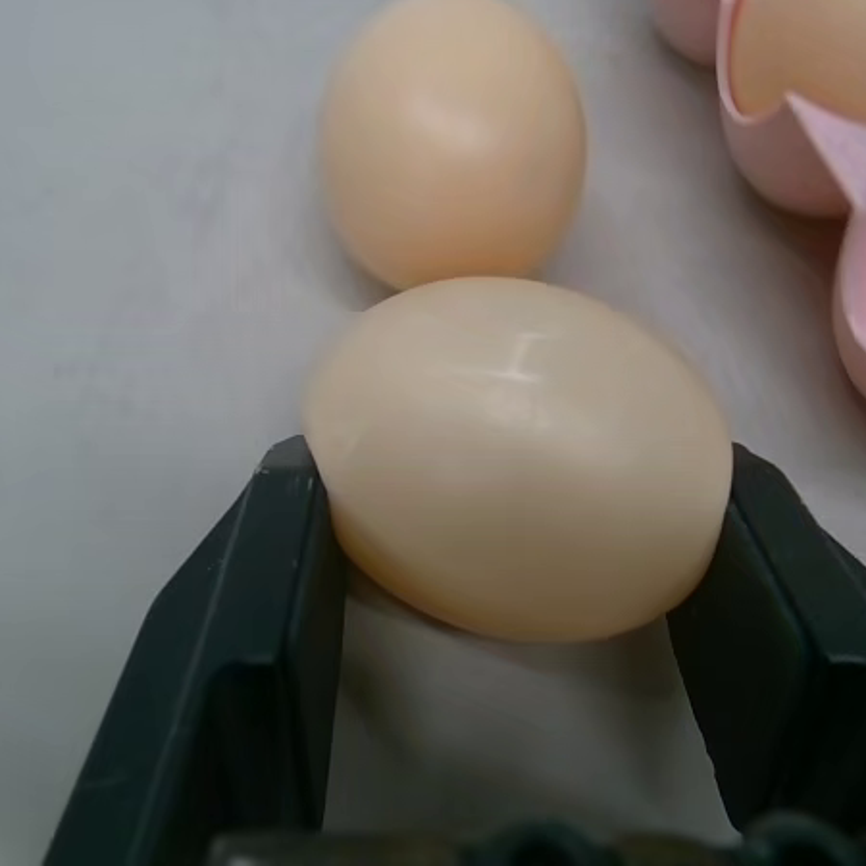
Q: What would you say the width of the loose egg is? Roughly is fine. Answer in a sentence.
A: To grasp the loose egg, the gripper must open about 5 cm.
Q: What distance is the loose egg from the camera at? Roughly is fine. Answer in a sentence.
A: The loose egg is at a depth of 7 cm.
